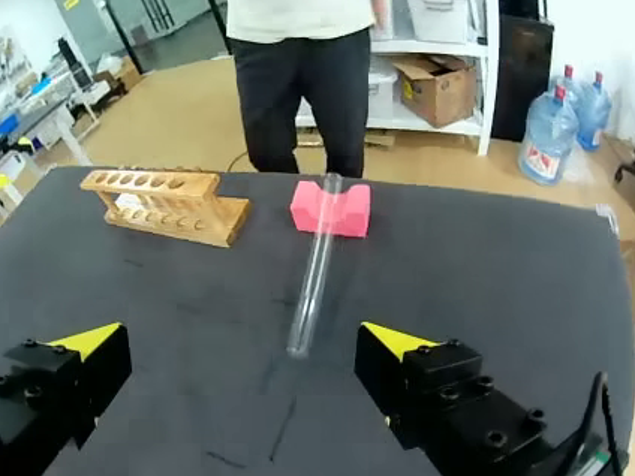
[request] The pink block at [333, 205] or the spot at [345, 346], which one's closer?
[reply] The spot at [345, 346], by the look of it.
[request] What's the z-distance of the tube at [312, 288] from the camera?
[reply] Depth: 31 centimetres.
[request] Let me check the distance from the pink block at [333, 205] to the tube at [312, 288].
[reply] I'd say 9 centimetres.
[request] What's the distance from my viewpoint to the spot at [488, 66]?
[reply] About 110 centimetres from the camera.
